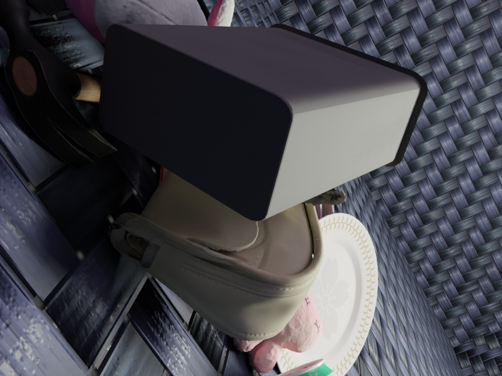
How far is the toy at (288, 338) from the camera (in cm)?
57.6
